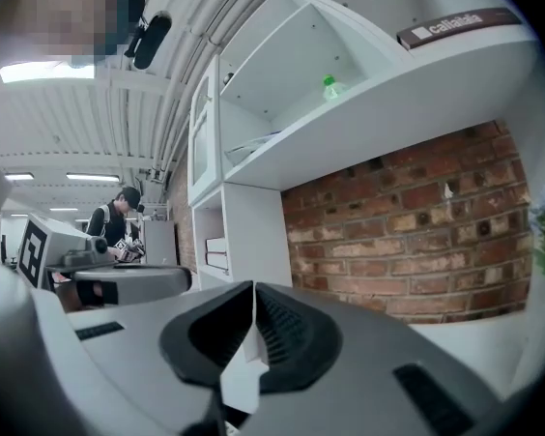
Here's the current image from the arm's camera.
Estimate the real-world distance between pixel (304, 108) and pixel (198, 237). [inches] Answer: 24.8 inches
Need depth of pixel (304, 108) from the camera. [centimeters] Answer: 44.1 centimeters
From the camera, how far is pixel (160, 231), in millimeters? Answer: 1988 millimeters
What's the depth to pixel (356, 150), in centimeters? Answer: 27.6 centimeters
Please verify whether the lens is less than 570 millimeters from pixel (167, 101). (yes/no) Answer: no
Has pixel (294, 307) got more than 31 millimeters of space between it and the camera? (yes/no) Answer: yes
